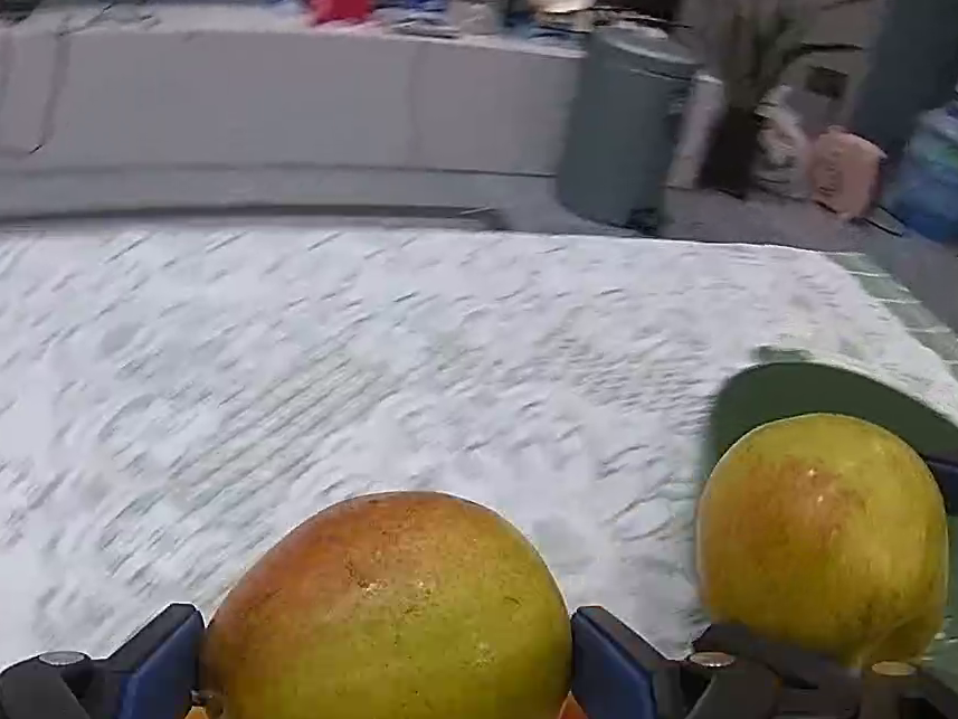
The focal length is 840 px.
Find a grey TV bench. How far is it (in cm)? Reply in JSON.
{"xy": [55, 102], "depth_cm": 151.6}
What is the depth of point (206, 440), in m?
0.410
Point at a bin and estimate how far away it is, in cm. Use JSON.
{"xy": [625, 124], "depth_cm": 162.2}
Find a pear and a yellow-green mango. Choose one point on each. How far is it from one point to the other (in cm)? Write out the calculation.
Pear: pixel (821, 532), depth ≈ 15.1 cm
Yellow-green mango: pixel (390, 639), depth ≈ 12.0 cm
Difference in the image plane ≈ 8.7 cm
Depth difference = 15.1 - 12.0 = 3.1 cm
Straight-line distance = √(difference in the image plane² + depth difference²) = √(8.7² + 3.1²) = 9.2 cm
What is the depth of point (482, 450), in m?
0.434
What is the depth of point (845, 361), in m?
0.575
